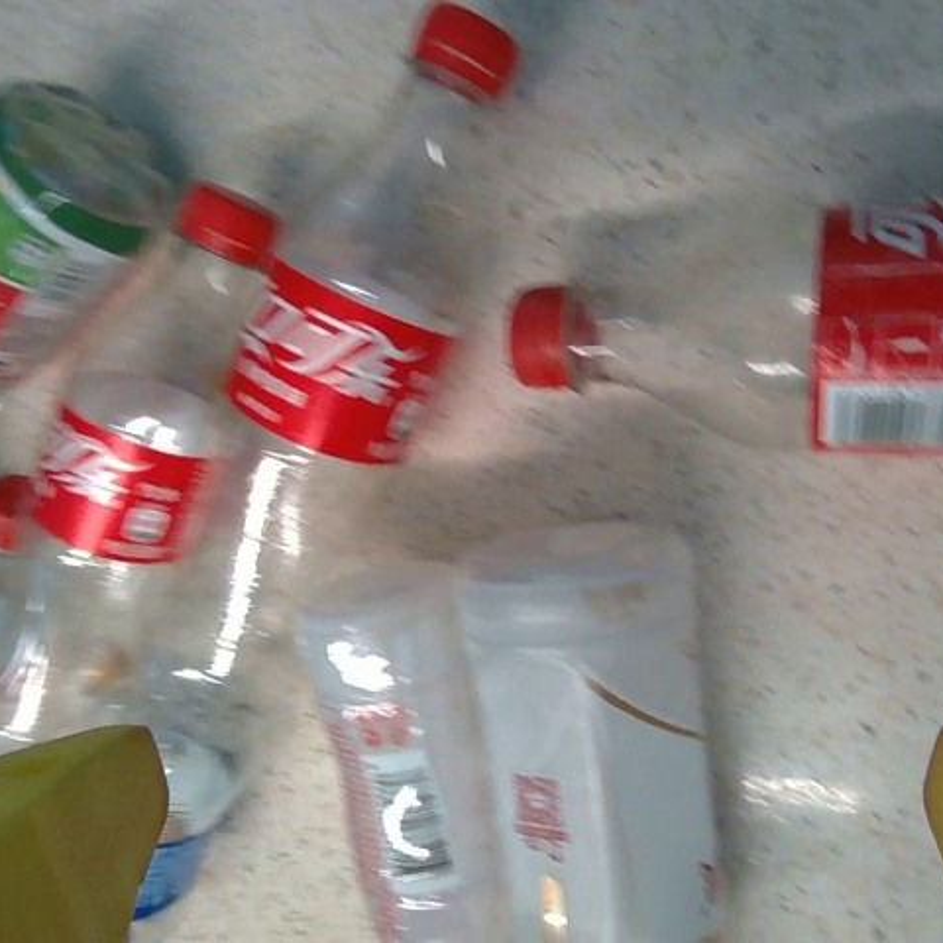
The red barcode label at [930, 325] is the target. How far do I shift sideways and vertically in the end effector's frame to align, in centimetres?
right 8; up 3
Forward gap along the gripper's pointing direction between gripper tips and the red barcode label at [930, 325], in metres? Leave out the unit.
0.09
